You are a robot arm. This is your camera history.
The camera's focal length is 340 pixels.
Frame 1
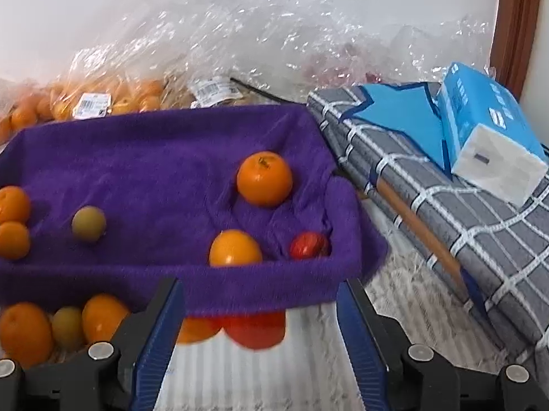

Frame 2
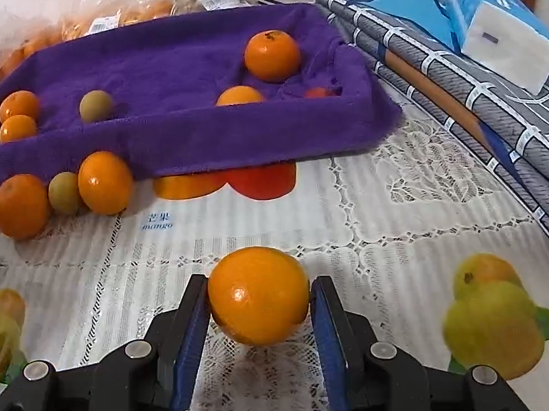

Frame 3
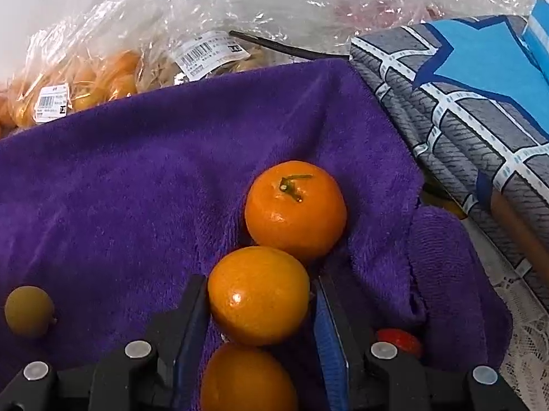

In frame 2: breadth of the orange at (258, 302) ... 3.3 cm
